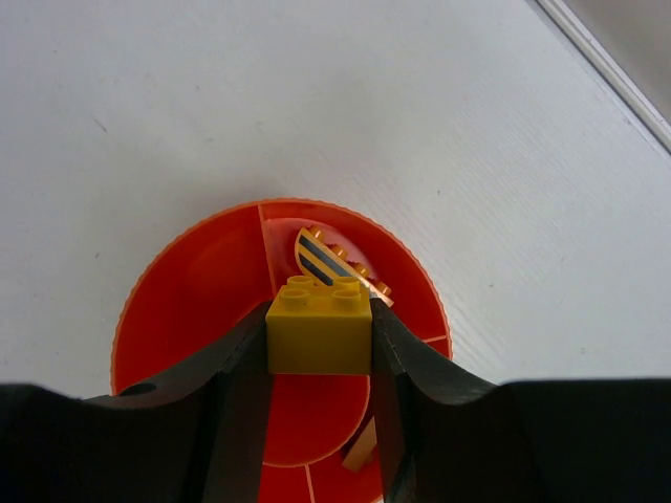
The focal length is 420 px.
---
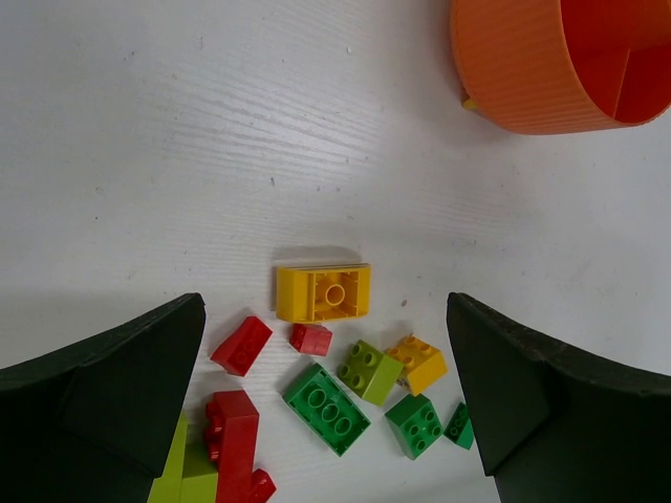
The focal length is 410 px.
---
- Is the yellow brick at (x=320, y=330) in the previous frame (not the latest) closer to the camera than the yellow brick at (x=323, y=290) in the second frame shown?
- yes
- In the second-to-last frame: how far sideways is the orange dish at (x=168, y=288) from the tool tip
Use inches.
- left by 2.8 in
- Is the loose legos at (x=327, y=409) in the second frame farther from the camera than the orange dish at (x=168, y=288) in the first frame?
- yes
